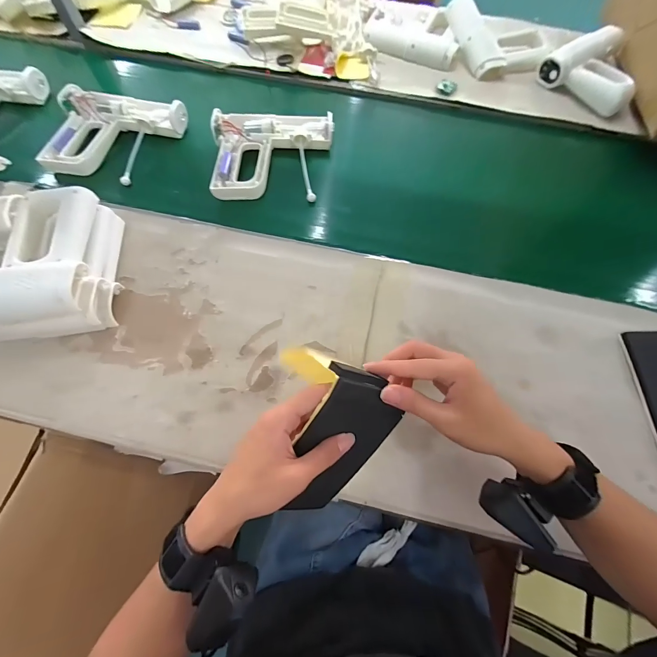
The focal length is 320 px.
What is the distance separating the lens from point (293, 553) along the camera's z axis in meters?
0.42

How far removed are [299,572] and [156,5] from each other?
1150 mm

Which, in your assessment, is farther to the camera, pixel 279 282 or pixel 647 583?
pixel 279 282

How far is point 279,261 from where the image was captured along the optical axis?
491mm

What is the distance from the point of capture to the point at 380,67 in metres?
0.69

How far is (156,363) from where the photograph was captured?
435 millimetres

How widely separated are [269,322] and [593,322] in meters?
0.47

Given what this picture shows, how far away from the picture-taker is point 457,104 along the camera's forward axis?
0.66m

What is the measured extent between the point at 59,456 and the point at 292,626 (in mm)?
359

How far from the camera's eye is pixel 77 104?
1.959ft

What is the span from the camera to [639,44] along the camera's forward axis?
0.63m

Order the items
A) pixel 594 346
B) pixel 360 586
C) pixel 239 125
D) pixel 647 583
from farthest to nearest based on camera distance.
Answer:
pixel 239 125 > pixel 594 346 > pixel 360 586 > pixel 647 583

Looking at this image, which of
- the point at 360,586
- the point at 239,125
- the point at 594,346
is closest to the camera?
the point at 360,586

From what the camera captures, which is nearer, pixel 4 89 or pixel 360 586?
pixel 360 586

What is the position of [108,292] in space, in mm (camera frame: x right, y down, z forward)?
(-303, -50, 441)

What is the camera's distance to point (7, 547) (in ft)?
1.21

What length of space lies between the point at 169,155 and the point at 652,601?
0.90 m

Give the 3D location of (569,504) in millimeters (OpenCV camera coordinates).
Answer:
(206, 151, 274)

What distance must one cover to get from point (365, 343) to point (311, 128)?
41.8cm

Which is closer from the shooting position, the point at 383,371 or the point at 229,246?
the point at 383,371

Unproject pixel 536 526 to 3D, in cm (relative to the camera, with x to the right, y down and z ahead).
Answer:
(18.2, 17.3, 28.1)

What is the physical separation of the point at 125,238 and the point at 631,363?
755mm

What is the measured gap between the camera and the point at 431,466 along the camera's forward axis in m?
0.39
